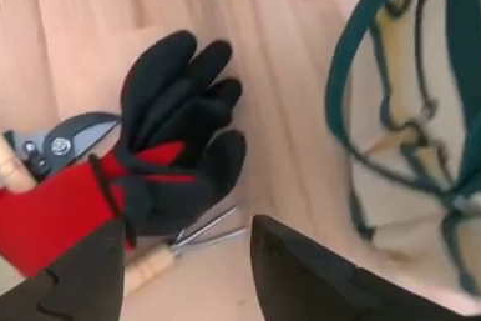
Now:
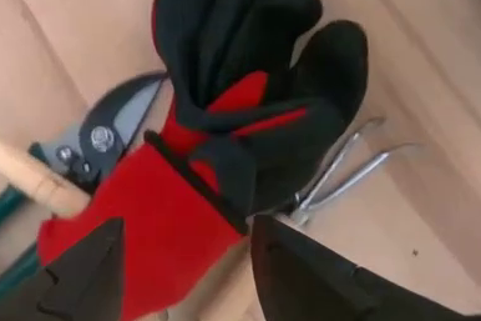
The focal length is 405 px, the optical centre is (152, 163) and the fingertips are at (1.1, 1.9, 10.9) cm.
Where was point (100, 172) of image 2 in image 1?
[50, 169]
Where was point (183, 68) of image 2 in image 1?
[132, 121]
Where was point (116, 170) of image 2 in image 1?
[62, 172]
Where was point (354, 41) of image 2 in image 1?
[239, 149]
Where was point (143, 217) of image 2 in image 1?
[68, 209]
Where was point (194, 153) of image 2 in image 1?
[116, 180]
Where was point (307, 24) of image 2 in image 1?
[219, 126]
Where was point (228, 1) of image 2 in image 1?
[178, 89]
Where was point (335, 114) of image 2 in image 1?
[213, 189]
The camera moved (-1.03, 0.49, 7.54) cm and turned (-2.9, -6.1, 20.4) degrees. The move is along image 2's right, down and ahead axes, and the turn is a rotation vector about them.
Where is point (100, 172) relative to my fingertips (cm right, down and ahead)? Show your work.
Same point in image 1: (50, 169)
Lens distortion: small
Corrected for the turn = (50, 169) rotated by (2.9, 6.1, -20.4) degrees = (99, 176)
Shift in y = 176 - 172 = 4 px, too small to triangulate
Depth by eye ≈ 21.3 cm
Right of the camera = (x - centre x) · depth / focal length = (100 - 152) · 21.3 / 405 = -2.7 cm
Down from the camera = (y - centre y) · depth / focal length = (172 - 163) · 21.3 / 405 = 0.5 cm
Offset = (right, down, depth) - fingertips = (-2.7, 0.5, 21.3) - (1.1, 1.9, 10.9) = (-3.8, -1.4, 10.4) cm
Would the fingertips close on that exact spot? no
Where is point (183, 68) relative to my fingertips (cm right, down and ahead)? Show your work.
Same point in image 1: (132, 121)
Lens distortion: small
Corrected for the turn = (132, 121) rotated by (2.9, 6.1, -20.4) degrees = (157, 103)
Shift in y = 103 - 68 = 35 px
Pixels from centre = 103 - 163 = -60 px
Depth = (focal length · move down - pixels from centre · move ahead) / shift = (405 · 0.49 - (-60) · 7.54) / 35 = (198.45 - (-452.4)) / 35 = 650.85 / 35 = 18.6 cm
Right of the camera = (x - centre x) · depth / focal length = (183 - 152) · 18.6 / 405 = 1.4 cm
Down from the camera = (y - centre y) · depth / focal length = (68 - 163) · 18.6 / 405 = -4.4 cm
Offset = (right, down, depth) - fingertips = (1.4, -4.4, 18.6) - (1.1, 1.9, 10.9) = (0.3, -6.3, 7.7) cm
Would the fingertips close on that exact spot? no
